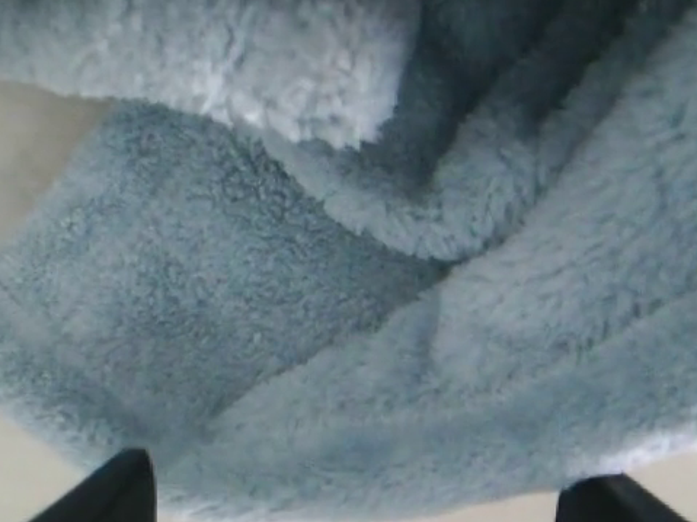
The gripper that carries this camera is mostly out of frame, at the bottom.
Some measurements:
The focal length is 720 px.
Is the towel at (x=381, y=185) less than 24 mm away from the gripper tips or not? no
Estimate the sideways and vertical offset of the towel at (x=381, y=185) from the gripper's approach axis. right: 4 mm, up: 48 mm
